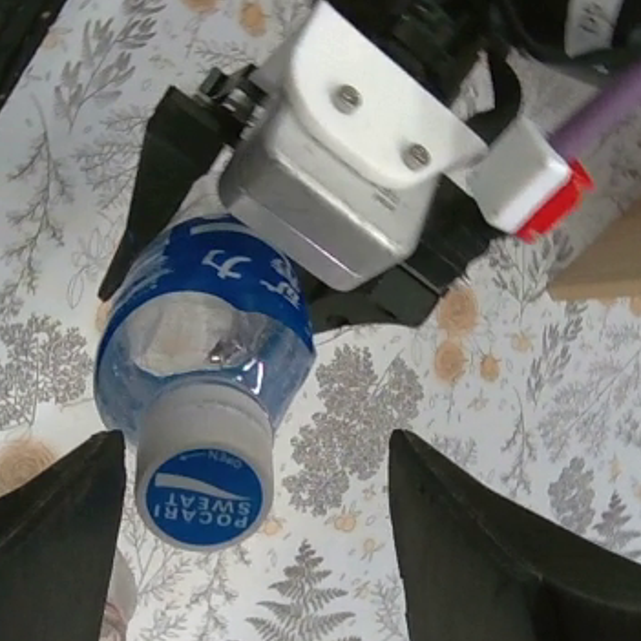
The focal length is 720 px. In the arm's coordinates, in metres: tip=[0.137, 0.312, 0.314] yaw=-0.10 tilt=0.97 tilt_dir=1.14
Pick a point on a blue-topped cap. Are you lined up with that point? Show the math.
Blue-topped cap: at (201, 479)
Going straight down, the gripper lands at: (255, 447)
Offset right in the image ≈ -0.011 m
Offset up in the image ≈ -0.007 m
Image right, in the arm's axes = (cos(yaw), sin(yaw)) = (cos(-0.10), sin(-0.10)) = (0.995, -0.100)
Image up, in the arm's axes = (-sin(yaw), cos(yaw)) = (0.100, 0.995)
Move = offset right × image right + offset up × image up = -0.011 × (0.995, -0.100) + (-0.007) × (0.100, 0.995) = (-0.012, -0.006) m
Target = tip + move = (0.137, 0.312) + (-0.012, -0.006) = (0.125, 0.306) m
Length of the move = √((-0.012)² + (-0.006)²) = 0.013 m
Lined up (within 0.02 m)? 0.013 < 0.02, so yes
